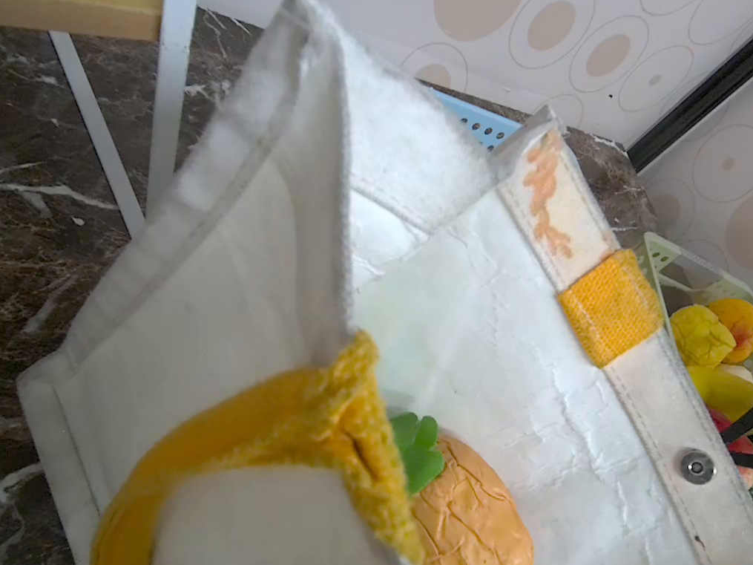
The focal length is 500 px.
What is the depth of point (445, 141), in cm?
14.6
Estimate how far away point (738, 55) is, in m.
0.712
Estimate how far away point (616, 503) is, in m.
0.251
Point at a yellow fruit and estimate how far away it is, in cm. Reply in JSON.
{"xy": [740, 316], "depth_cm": 54.2}
